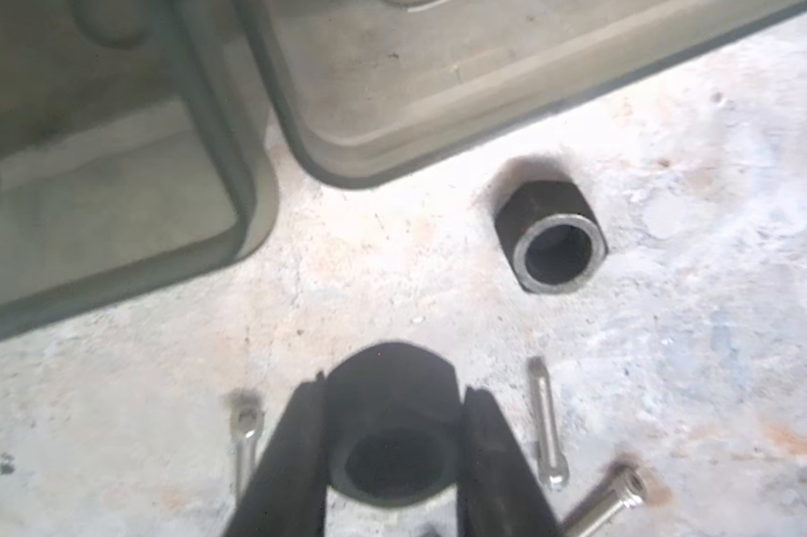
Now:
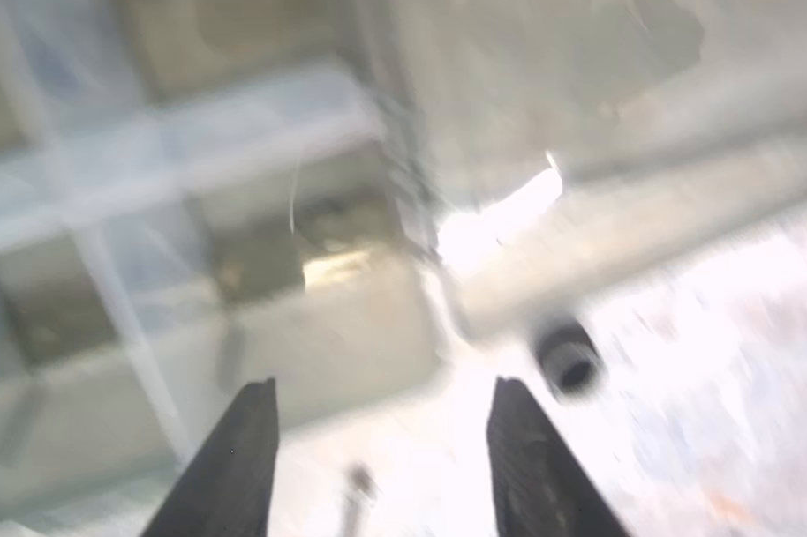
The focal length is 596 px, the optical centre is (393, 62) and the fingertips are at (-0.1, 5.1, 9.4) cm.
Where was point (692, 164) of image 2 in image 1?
out of view
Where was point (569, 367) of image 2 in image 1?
[548, 239]
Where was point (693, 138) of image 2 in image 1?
out of view
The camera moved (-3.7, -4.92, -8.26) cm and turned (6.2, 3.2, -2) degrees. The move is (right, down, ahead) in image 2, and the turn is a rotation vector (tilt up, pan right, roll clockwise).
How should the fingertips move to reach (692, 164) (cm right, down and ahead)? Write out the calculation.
In image 1: out of view, so can't triangulate
Depth by eye ≈ 20.1 cm
Right of the camera ≈ 10.1 cm
Down from the camera ≈ 3.2 cm
From the fingertips = (right, down, depth) - fingertips = (10.1, 3.2, 20.1) - (-0.1, 5.1, 9.4) = (10.2, -1.9, 10.7) cm
Would the fingertips close on that exact spot? no
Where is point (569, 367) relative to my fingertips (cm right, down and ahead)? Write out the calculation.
In image 1: (548, 239)
Lens distortion: small
With the camera's turn undone = (548, 239) rotated by (-6.2, -3.2, 2) degrees = (511, 314)
Parallax in x = 511 - 569 = -58 px
Pixels from centre = 511 - 393 = 118 px
Depth = (focal length * move right - pixels from centre * move ahead) / parallax = (596 * (-3.7) - 118 * (-8.26)) / (-58) = (-2205.2 - (-974.68)) / (-58) = -1230.52 / (-58) = 21.2 cm
Right of the camera ≈ 6.3 cm
Down from the camera ≈ 10.1 cm
From the fingertips = (right, down, depth) - fingertips = (6.3, 10.1, 21.2) - (-0.1, 5.1, 9.4) = (6.4, 5.0, 11.8) cm
Would the fingertips close on that exact spot? no
